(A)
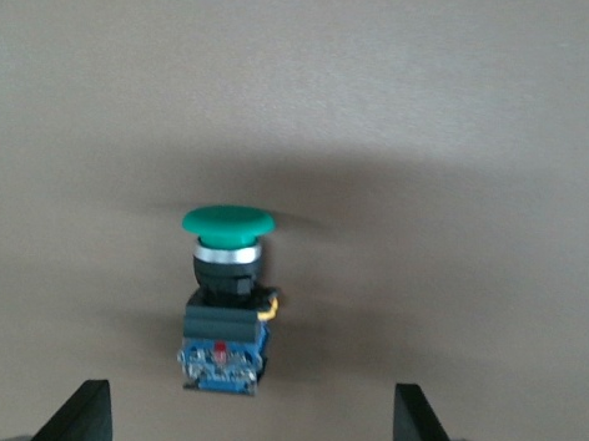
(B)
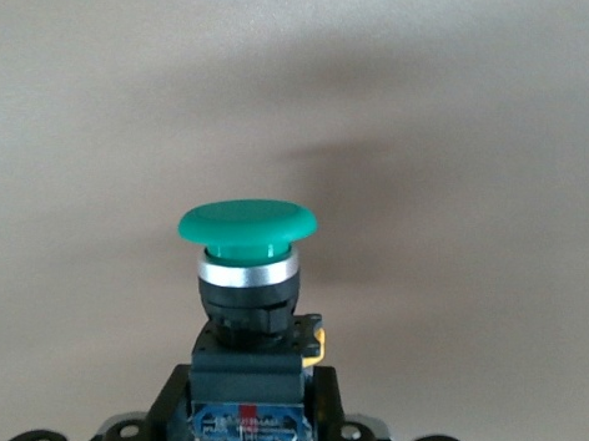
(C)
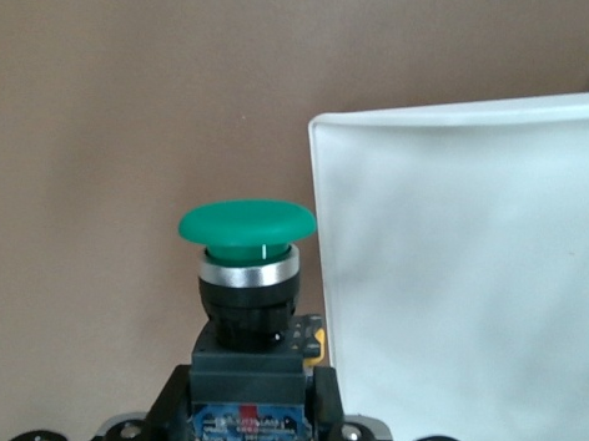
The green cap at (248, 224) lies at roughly 12.8 cm from the camera.
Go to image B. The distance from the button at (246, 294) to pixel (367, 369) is 19.4 cm.
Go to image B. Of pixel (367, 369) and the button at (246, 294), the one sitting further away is pixel (367, 369).
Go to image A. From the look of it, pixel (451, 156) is 21.1 cm from the camera.
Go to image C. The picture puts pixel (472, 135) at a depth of 23.9 cm.
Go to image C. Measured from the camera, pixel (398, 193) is 26.1 cm away.
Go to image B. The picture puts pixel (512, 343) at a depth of 28.3 cm.
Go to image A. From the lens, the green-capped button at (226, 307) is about 20.3 cm away.
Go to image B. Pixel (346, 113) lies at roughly 24.6 cm from the camera.
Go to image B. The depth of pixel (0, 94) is 25.9 cm.
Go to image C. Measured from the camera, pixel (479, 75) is 30.1 cm away.
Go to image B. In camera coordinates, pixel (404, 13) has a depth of 22.7 cm.
